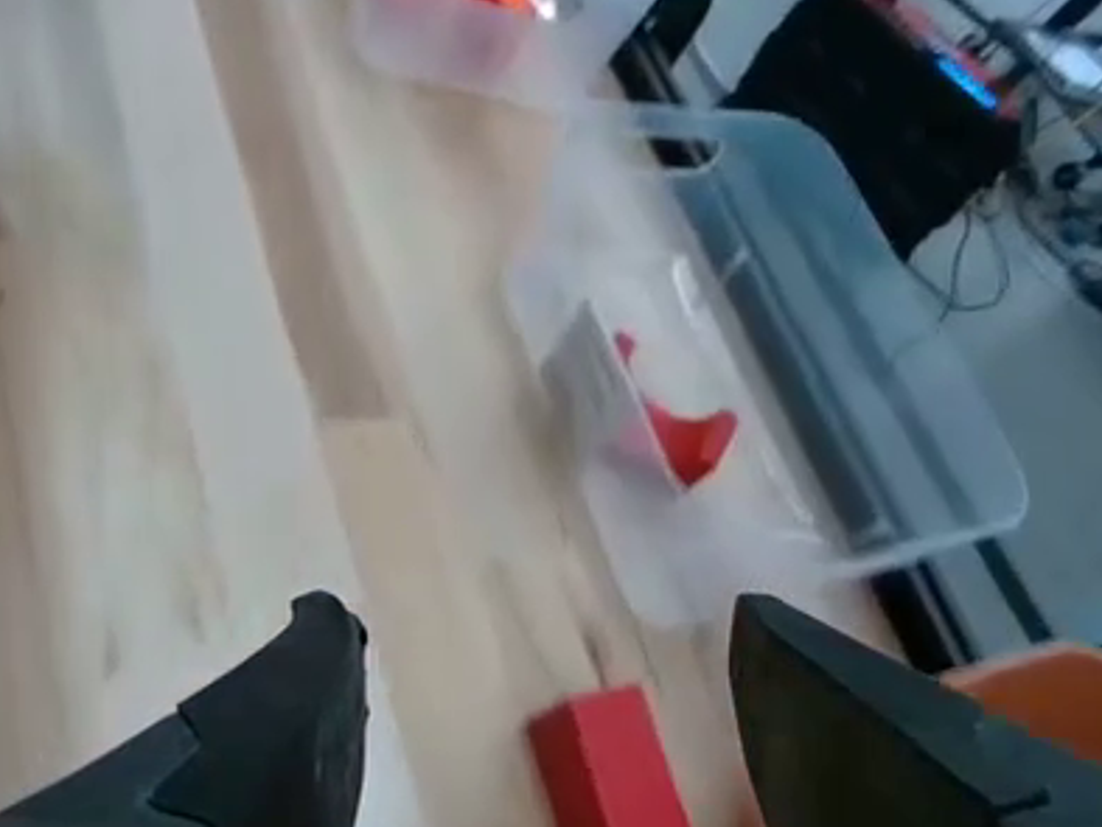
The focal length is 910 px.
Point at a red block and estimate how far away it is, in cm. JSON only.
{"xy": [598, 749], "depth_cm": 28.0}
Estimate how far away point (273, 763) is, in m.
0.072
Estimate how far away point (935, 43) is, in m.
1.817
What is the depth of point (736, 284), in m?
0.441
